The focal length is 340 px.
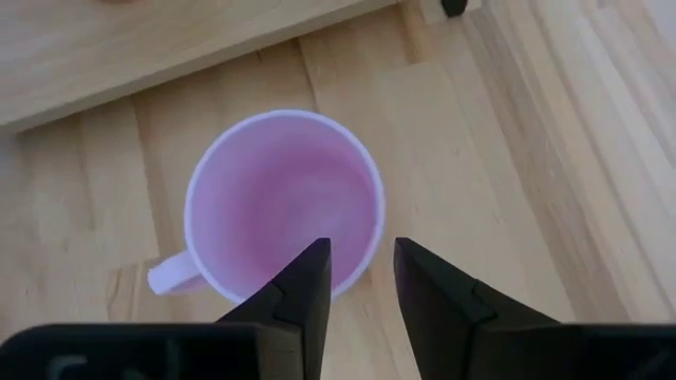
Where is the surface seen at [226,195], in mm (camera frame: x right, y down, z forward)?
(-54, 1, 171)

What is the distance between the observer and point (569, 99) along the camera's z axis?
0.226 m

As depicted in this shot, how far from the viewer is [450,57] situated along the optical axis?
241 mm

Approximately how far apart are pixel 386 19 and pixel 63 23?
0.227 m

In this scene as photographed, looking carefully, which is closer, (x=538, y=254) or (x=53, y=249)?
(x=538, y=254)

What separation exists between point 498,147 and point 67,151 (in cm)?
32.2

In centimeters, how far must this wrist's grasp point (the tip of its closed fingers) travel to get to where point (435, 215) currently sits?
12.7

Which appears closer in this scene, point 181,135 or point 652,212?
point 652,212

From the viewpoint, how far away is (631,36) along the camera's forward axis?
0.228 metres

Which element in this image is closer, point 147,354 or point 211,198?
point 147,354

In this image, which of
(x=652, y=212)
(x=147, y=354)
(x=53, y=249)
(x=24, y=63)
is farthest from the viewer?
(x=53, y=249)

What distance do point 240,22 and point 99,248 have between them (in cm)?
19.0

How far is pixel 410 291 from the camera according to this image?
0.299 feet

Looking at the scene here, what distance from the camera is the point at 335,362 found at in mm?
216

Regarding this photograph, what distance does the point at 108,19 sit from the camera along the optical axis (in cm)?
23.2

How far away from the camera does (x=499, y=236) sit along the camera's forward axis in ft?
0.710

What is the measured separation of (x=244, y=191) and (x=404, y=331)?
130 millimetres

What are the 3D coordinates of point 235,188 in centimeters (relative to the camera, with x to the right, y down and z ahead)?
(-5.1, -0.2, 17.6)

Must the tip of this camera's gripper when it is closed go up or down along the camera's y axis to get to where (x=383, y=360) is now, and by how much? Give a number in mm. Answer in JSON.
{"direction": "down", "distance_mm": 85}

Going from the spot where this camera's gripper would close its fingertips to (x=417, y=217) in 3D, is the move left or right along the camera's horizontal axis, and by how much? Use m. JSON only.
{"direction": "right", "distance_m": 0.044}

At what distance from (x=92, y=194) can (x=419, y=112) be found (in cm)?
25.0

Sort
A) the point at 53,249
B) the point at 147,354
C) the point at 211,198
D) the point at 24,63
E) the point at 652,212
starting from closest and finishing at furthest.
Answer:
1. the point at 147,354
2. the point at 211,198
3. the point at 652,212
4. the point at 24,63
5. the point at 53,249

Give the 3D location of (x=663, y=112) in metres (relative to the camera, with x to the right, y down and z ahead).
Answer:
(0.209, -0.051, 0.217)

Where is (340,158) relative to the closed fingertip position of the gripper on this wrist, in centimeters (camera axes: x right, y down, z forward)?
(-0.8, -3.7, 7.5)

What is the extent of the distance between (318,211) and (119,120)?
17.7cm

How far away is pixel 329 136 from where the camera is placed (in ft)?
0.529

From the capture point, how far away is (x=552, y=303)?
0.206 metres
